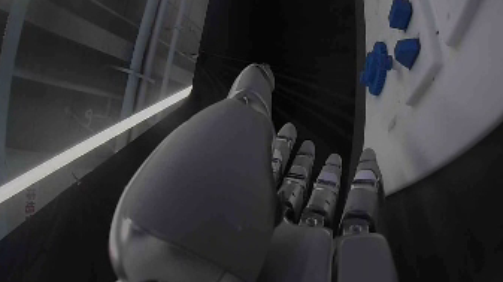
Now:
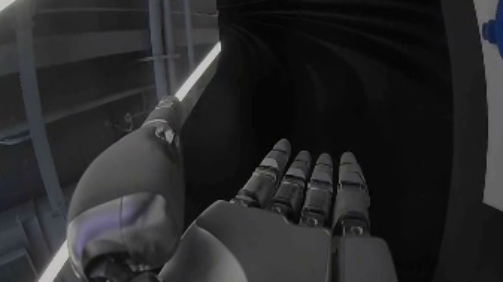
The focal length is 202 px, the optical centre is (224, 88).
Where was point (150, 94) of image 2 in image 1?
[115, 103]
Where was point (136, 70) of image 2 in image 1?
[109, 75]
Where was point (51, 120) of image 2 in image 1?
[19, 75]
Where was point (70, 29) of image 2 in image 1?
[66, 4]
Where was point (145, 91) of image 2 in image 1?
[112, 98]
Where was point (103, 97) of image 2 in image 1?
[72, 83]
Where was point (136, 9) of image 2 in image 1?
[128, 21]
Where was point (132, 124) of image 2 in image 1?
[90, 122]
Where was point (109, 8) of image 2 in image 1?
[106, 6]
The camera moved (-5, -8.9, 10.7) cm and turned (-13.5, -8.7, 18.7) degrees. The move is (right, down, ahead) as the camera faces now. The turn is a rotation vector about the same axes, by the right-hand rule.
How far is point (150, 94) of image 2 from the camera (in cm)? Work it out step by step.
In image 1: (115, 103)
Lens distortion: too large to triangulate
Depth: about 233.8 cm
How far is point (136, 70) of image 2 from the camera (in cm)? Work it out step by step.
In image 1: (109, 75)
Lens distortion: too large to triangulate
Depth: about 220.1 cm
